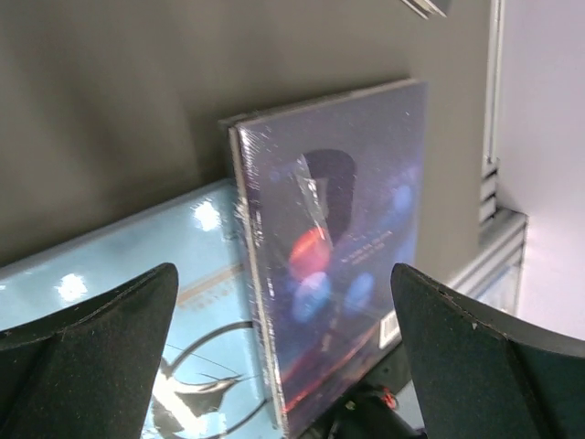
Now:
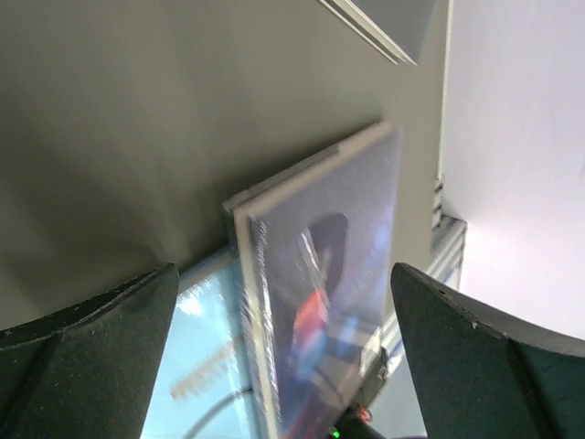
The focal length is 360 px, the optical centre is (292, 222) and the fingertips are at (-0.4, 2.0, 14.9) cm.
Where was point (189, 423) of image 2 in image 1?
[188, 337]
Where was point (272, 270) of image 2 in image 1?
[263, 188]
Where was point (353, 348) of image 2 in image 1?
[368, 312]
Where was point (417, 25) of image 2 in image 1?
out of view
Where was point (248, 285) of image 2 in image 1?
[240, 203]
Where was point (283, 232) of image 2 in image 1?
[274, 151]
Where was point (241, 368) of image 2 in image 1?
[242, 298]
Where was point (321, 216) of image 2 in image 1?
[320, 148]
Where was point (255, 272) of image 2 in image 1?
[245, 186]
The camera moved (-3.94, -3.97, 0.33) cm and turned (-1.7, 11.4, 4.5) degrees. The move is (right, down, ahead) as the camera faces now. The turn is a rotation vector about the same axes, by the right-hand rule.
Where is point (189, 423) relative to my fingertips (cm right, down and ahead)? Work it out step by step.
Same point in image 1: (188, 337)
Lens distortion: small
Without the rotation = (188, 337) rotated by (1.7, -11.4, -4.5) degrees = (116, 345)
Shift in y = 345 - 423 = -78 px
Pixels from centre = 345 - 222 = 123 px
Depth = (focal length * move down - pixels from centre * move ahead) / shift = (360 * (-3.97) - 123 * 0.33) / (-78) = (-1429.2 - 40.59) / (-78) = -1469.79 / (-78) = 18.8 cm
Right of the camera: about -5.4 cm
Down from the camera: about 10.7 cm
From the fingertips = (right, down, depth) - fingertips = (-5.4, 10.7, 18.8) - (-0.4, 2.0, 14.9) = (-5.0, 8.7, 3.9) cm
Between the fingers? no
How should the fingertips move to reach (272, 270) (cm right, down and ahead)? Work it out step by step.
Same point in image 1: (263, 188)
Lens distortion: small
Without the rotation = (263, 188) rotated by (1.7, -11.4, -4.5) degrees = (185, 181)
Shift in y = 181 - 270 = -89 px
Pixels from centre = 181 - 222 = -41 px
Depth = (focal length * move down - pixels from centre * move ahead) / shift = (360 * (-3.97) - (-41) * 0.33) / (-89) = (-1429.2 - (-13.53)) / (-89) = -1415.67 / (-89) = 15.9 cm
Right of the camera = (x - centre x) * depth / focal length = (272 - 292) * 15.9 / 360 = -0.9 cm
Down from the camera = (y - centre y) * depth / focal length = (270 - 222) * 15.9 / 360 = 2.1 cm
From the fingertips = (right, down, depth) - fingertips = (-0.9, 2.1, 15.9) - (-0.4, 2.0, 14.9) = (-0.5, 0.1, 1.0) cm
Between the fingers? maybe
